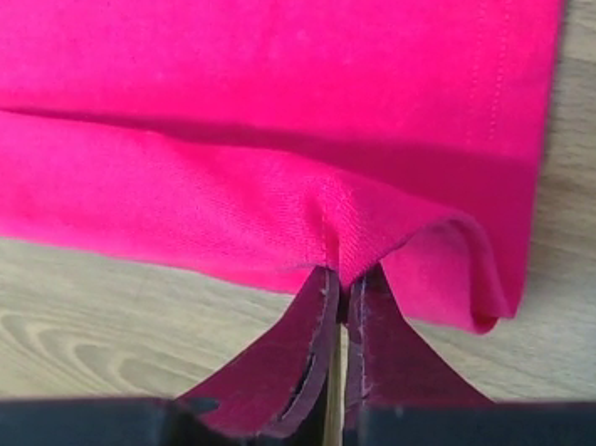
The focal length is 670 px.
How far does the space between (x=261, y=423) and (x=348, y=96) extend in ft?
0.496

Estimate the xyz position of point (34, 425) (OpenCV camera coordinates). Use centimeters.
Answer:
(-1.3, 1.0, 3.6)

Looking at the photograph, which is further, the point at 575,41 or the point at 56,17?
the point at 56,17

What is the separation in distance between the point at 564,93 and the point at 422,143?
4.4cm

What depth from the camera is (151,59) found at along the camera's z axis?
231mm

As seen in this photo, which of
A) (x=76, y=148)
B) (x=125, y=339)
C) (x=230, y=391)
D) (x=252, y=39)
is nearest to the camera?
(x=230, y=391)

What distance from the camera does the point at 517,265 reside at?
196mm

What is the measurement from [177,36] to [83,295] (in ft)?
0.401

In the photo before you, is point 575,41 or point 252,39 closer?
point 575,41

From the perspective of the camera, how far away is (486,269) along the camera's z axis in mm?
183

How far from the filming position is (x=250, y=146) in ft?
0.735

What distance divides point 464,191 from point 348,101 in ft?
0.150

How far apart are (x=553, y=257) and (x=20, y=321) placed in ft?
0.760

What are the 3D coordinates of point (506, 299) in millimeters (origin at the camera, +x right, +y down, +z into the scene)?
(63, 23, 197)

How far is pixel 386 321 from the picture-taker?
0.345ft

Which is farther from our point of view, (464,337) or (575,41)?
(464,337)

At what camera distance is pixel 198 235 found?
0.218 meters

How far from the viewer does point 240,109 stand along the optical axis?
0.223m

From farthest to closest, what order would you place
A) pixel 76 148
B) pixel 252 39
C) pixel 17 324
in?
pixel 17 324
pixel 76 148
pixel 252 39

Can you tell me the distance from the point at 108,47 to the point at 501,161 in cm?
14.1

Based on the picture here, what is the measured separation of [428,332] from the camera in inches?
8.69

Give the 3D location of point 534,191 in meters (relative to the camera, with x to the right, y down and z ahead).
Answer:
(0.069, -0.009, 0.188)

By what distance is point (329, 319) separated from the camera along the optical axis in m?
0.108
